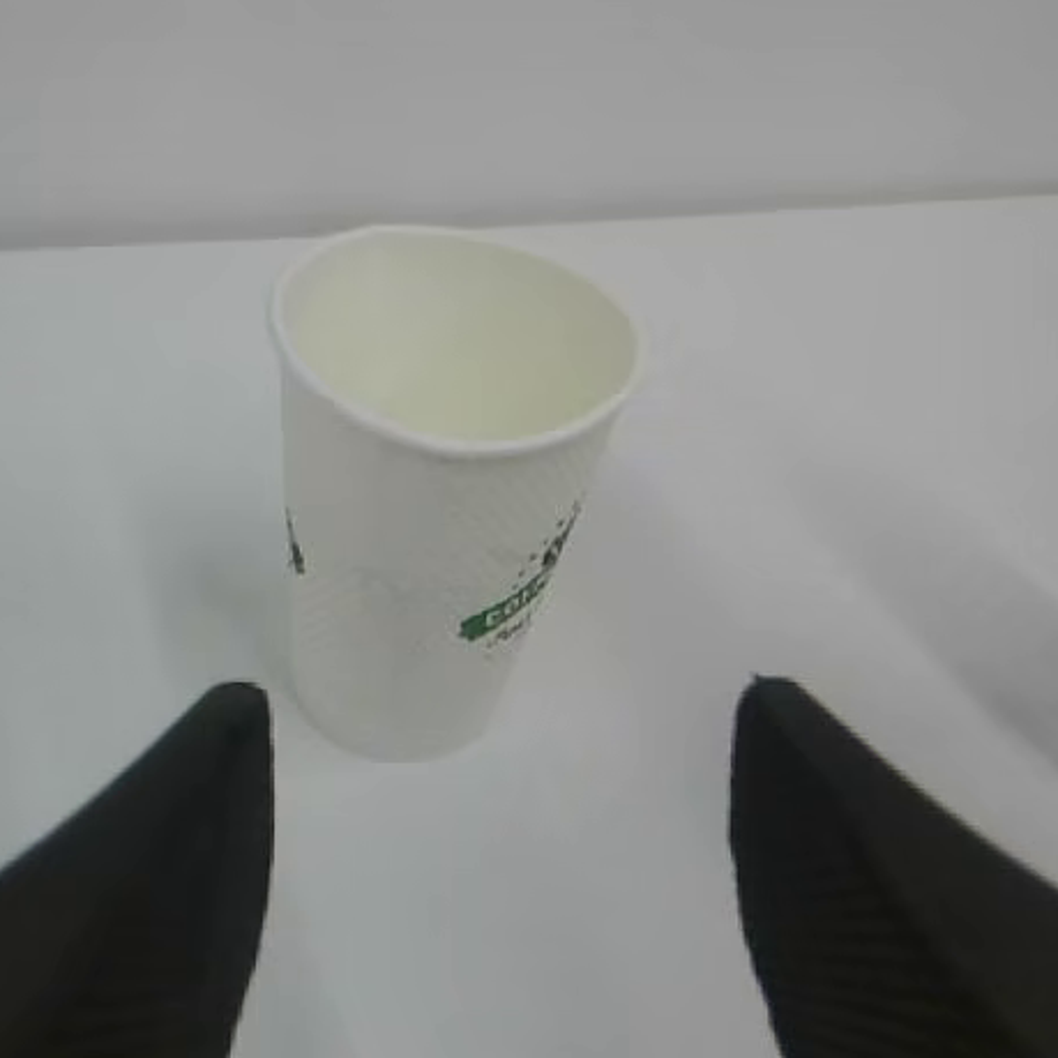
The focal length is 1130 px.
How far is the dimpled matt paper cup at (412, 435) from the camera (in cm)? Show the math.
Actual size: about 12.4 cm
Edges: (302, 701), (492, 243)
Size in the image = sqrt((492 - 302)^2 + (701 - 243)^2) = 496 px
Distance from the camera = focal length * actual size / size in the image = 1130 * 12.4 / 496 = 28.2 cm
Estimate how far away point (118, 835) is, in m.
0.087
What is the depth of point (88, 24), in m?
0.436
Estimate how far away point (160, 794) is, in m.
0.093
